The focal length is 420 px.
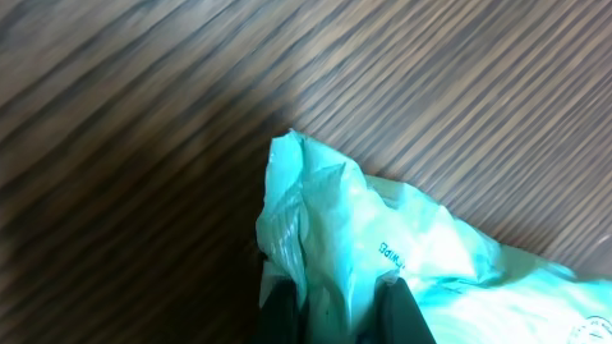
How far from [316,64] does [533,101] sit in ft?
0.215

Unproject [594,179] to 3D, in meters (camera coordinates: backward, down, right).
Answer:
(-0.128, 0.002, 0.091)

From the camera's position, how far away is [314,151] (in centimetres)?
8.1

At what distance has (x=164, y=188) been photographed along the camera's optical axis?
3.73 inches

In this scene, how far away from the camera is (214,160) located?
0.316 ft

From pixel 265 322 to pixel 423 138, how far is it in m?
0.064

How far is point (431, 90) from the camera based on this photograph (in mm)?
107

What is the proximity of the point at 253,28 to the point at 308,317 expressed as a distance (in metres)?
0.062

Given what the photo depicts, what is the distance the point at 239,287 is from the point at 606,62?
124 mm

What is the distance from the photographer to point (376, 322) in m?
0.072

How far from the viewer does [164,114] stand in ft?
0.300

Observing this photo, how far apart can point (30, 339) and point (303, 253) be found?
0.066 meters

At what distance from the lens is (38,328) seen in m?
0.094

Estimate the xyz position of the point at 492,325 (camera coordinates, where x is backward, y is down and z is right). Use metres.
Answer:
(-0.095, 0.035, 0.043)

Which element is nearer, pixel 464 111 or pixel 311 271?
pixel 311 271

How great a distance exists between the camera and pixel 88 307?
96mm

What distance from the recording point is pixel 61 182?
8.9 centimetres

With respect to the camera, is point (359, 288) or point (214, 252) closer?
point (359, 288)

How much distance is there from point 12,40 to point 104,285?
5.5 cm

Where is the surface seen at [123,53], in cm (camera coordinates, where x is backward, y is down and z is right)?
(-8.7, -2.5, -3.8)

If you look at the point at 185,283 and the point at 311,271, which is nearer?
the point at 311,271
